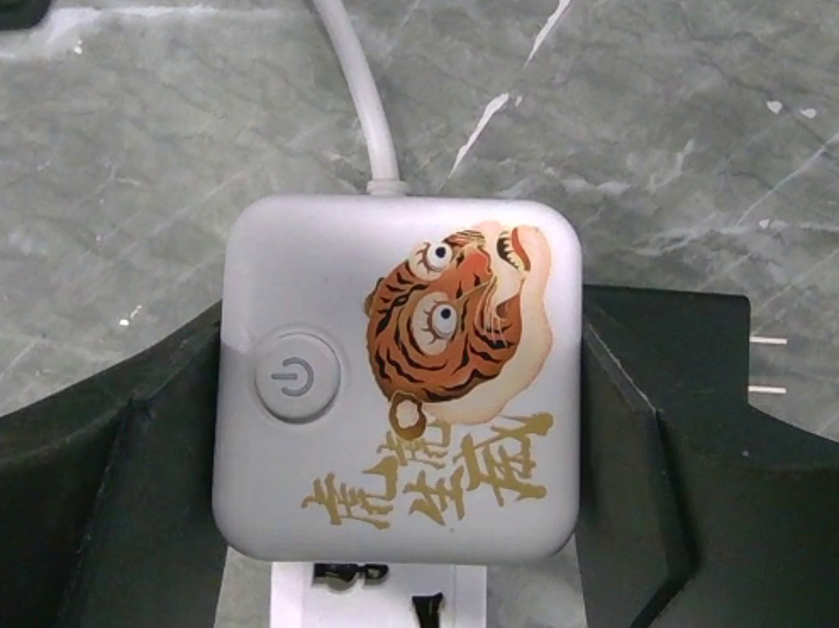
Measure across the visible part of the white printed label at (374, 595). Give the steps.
Real span ≈ 4.9 cm
Endpoints: (272, 595), (485, 595)
Apparent span = 485 - 272 = 213 px
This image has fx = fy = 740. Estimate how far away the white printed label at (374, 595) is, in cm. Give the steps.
Distance from the camera = focal length * real span / apparent span = 740 * 4.9 / 213 = 17.0 cm
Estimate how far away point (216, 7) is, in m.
0.21
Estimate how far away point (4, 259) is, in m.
0.20
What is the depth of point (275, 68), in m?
0.21
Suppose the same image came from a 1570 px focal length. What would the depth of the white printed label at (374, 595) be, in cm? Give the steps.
Distance from the camera = focal length * real span / apparent span = 1570 * 4.9 / 213 = 36.1 cm
